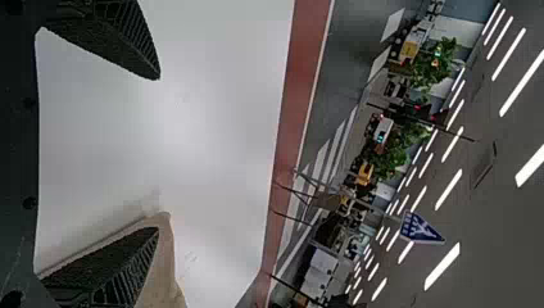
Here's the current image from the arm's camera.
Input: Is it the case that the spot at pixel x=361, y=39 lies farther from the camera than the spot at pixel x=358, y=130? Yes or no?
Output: no
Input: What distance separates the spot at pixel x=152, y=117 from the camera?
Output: 1.0 ft
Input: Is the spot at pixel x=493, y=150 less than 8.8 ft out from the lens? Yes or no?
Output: no
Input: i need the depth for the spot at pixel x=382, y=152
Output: 29.2 ft
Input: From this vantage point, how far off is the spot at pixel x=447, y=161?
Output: 22.9 ft
